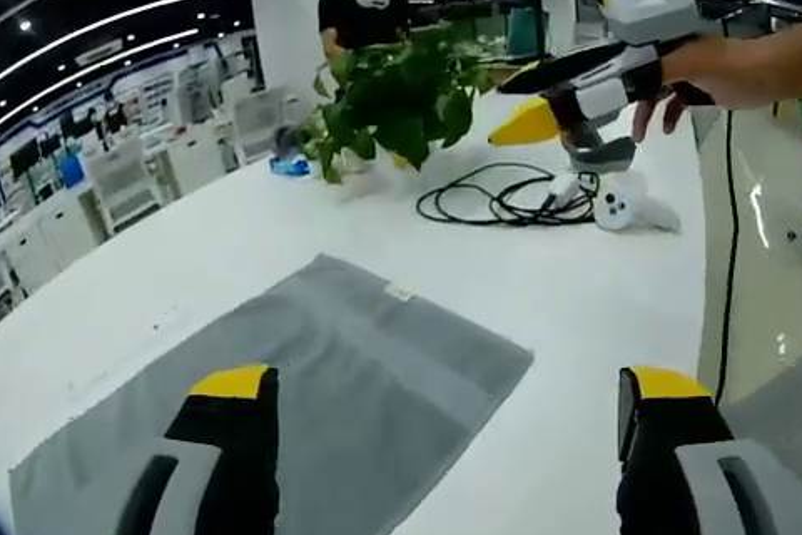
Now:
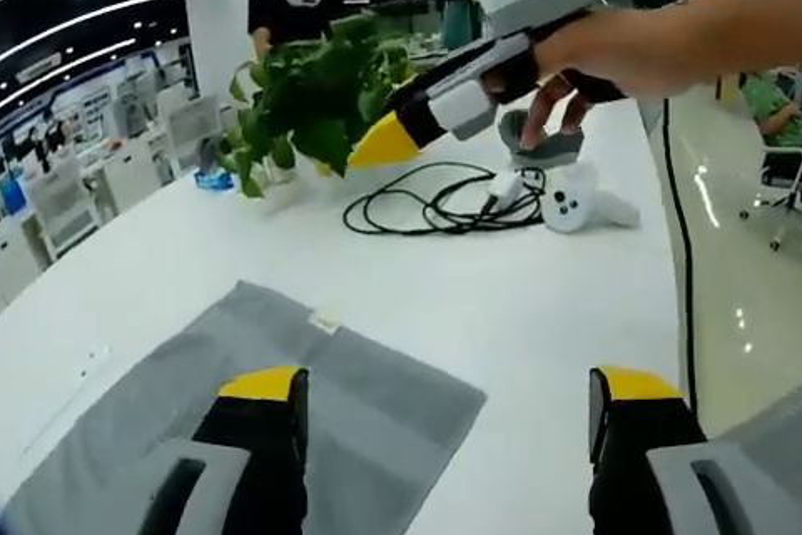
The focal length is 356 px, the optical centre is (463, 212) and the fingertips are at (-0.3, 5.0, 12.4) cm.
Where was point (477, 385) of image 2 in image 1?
[527, 348]
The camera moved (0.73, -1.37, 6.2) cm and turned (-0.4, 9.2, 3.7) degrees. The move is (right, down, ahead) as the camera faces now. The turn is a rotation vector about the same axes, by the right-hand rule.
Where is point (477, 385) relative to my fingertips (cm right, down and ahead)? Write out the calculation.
In image 1: (527, 348)
Lens distortion: too large to triangulate
Depth by eye ≈ 26.4 cm
Right of the camera ≈ 1.2 cm
Down from the camera ≈ 14.0 cm
From the fingertips = (right, down, depth) - fingertips = (1.2, 14.0, 26.4) - (-0.3, 5.0, 12.4) = (1.5, 9.0, 14.0) cm
Between the fingers? no
